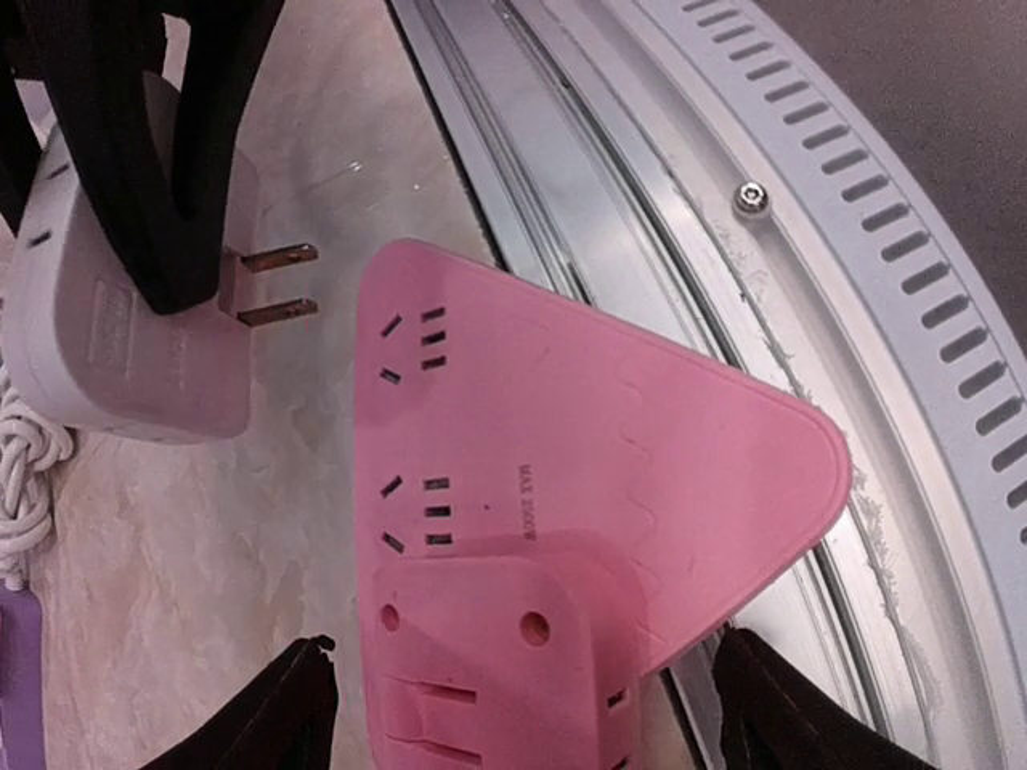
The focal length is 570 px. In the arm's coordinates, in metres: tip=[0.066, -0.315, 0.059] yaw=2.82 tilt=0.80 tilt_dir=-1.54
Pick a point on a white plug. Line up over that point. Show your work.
White plug: pixel (105, 364)
Going straight down, the gripper lands at: (522, 666)
Gap right in the image ≈ -0.048 m
Gap up in the image ≈ 0.046 m
Image right, in the arm's axes = (cos(yaw), sin(yaw)) = (cos(2.82), sin(2.82)) = (-0.949, 0.316)
Image up, in the arm's axes = (-sin(yaw), cos(yaw)) = (-0.316, -0.949)
Move = gap right × image right + gap up × image up = -0.048 × (-0.949, 0.316) + 0.046 × (-0.316, -0.949) = (0.031, -0.059) m
Target = tip + move = (0.066, -0.315) + (0.031, -0.059) = (0.097, -0.374) m
Distance to move = √(0.031² + (-0.059)²) = 0.067 m
Lined up before moving (within 0.02 m)? 0.067 ≥ 0.02, so no
